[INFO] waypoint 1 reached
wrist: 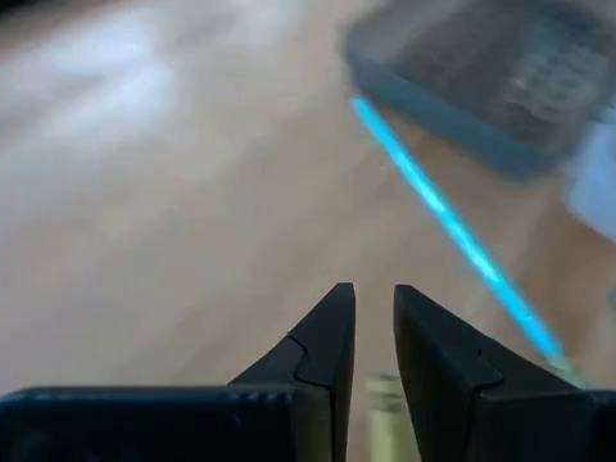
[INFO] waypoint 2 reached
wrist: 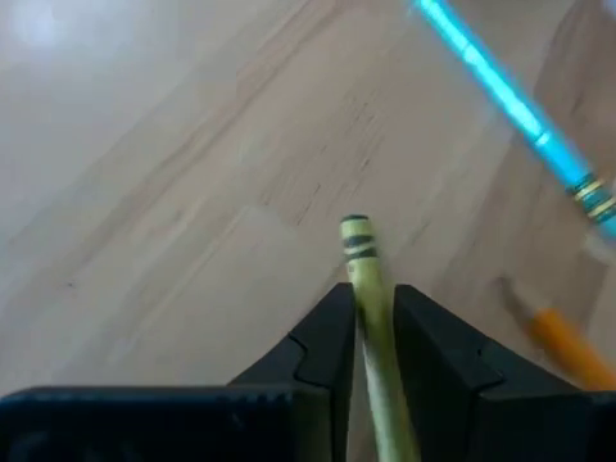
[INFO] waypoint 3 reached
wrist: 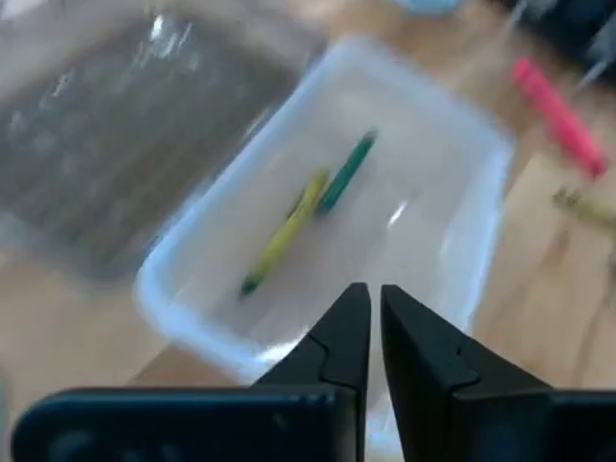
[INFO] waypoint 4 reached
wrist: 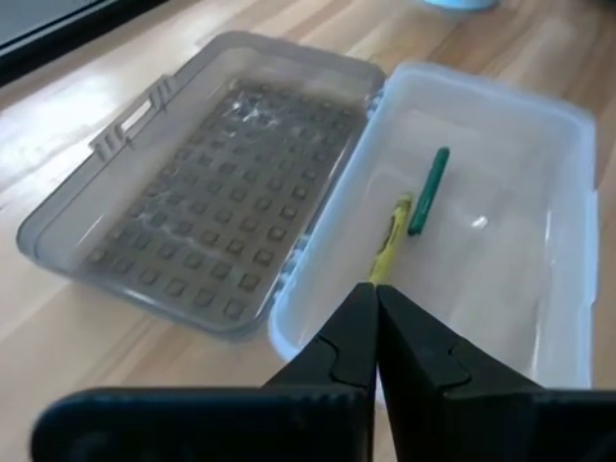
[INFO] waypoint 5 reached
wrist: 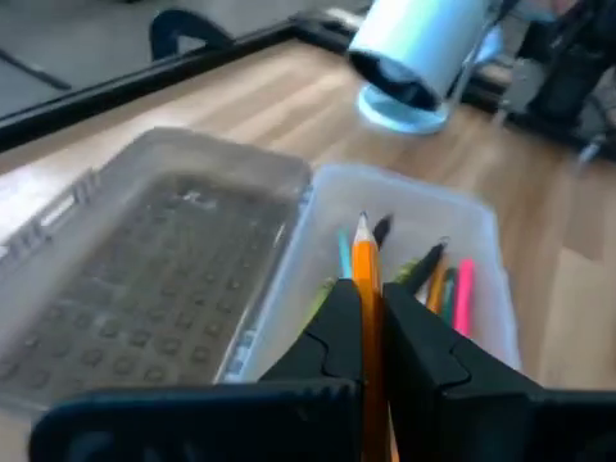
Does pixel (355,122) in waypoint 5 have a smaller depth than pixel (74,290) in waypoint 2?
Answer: No.
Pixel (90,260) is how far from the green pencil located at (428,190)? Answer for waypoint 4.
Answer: Roughly 19.7cm.
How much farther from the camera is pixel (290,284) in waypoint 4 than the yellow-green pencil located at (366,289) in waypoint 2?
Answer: 7.5cm.
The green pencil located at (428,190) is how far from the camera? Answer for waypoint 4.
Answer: Roughly 25.4cm.
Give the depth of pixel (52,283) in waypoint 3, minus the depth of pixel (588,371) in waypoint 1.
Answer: 2.7cm.
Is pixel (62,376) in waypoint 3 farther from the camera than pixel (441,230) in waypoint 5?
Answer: No.
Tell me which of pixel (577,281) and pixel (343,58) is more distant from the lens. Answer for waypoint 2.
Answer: Pixel (343,58).
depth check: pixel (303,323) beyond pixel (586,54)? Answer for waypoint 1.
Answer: No.
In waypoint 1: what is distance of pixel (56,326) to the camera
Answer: Roughly 16.4cm.
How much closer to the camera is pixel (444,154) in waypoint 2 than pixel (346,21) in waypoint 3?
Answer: 22.3cm.
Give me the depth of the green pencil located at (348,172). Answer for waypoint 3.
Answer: Roughly 25.2cm.
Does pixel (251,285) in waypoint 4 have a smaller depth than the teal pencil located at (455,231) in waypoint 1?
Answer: No.
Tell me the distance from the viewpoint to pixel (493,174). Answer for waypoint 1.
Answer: Roughly 21.0cm.
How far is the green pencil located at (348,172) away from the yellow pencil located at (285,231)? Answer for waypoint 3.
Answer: Roughly 6.0cm.
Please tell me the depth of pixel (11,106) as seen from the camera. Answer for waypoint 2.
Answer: Roughly 13.2cm.
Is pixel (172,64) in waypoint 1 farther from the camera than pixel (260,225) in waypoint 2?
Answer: Yes.
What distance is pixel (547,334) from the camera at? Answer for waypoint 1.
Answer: Roughly 16.4cm.
